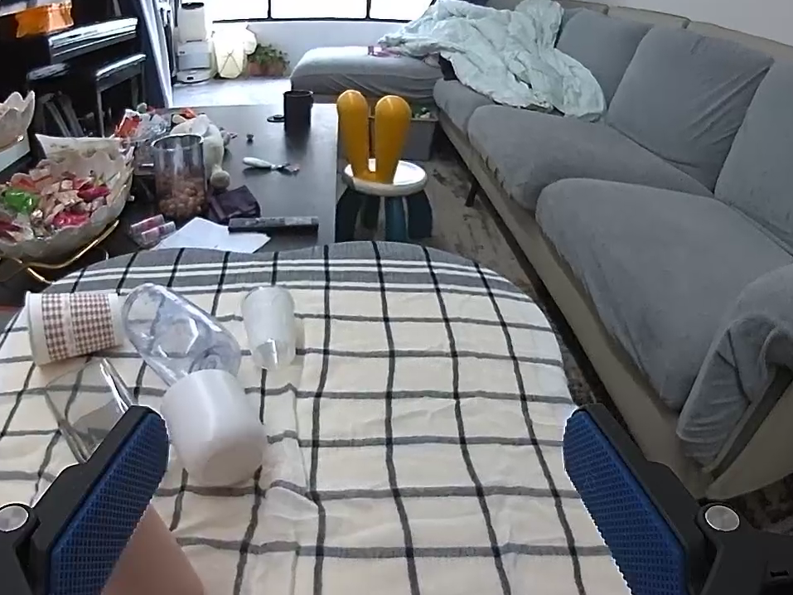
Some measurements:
If a hand at the photo's centre retreats from the frosted cup located at x=268, y=310, does it go right or left?
right
Swinging the camera to the left, is the frosted cup located at x=268, y=310 lost from view earlier or later than the middle of the current shot?
later
